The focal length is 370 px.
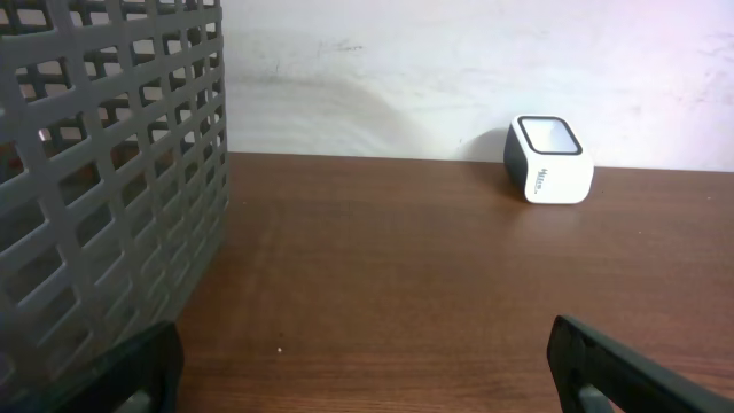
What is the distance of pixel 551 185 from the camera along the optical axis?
0.490m

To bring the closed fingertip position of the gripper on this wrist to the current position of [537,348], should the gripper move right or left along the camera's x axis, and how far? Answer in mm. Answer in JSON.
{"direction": "right", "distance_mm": 138}

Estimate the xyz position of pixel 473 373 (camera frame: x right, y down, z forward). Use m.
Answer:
(0.079, 0.125, 0.279)

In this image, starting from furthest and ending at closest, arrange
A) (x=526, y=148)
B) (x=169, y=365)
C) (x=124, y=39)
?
(x=526, y=148) > (x=124, y=39) > (x=169, y=365)

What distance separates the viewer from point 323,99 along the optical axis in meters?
0.583

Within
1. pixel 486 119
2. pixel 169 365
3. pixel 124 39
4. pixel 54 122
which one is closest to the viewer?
pixel 169 365

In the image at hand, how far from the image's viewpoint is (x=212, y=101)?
31.3cm

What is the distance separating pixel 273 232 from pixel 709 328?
42.8 centimetres

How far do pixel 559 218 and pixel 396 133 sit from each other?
27.4 centimetres

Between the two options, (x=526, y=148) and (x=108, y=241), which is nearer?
(x=108, y=241)

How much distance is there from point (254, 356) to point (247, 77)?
435 mm

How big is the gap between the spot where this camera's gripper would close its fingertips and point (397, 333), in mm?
227

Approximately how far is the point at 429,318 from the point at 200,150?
0.239 metres

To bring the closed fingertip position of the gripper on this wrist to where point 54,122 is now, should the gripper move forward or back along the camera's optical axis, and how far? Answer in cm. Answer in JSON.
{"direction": "forward", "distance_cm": 4.6}

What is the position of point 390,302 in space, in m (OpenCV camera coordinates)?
(0.020, 0.086, 0.339)

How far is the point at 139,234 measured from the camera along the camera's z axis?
8.77 inches

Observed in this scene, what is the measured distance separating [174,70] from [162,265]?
136mm

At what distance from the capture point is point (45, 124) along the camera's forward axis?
137mm

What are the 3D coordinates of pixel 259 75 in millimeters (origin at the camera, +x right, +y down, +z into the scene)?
(-166, -202, 568)

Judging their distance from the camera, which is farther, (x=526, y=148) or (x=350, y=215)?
(x=526, y=148)

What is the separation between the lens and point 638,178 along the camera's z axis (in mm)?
594

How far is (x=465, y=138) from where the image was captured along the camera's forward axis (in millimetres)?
608

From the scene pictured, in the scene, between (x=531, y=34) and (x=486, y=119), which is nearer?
(x=531, y=34)

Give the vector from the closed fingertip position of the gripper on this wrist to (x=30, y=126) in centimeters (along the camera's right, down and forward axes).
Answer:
(-11.9, -6.2, 3.6)

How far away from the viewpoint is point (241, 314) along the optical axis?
0.318 meters

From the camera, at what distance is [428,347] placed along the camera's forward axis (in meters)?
0.298

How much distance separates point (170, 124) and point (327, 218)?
0.237m
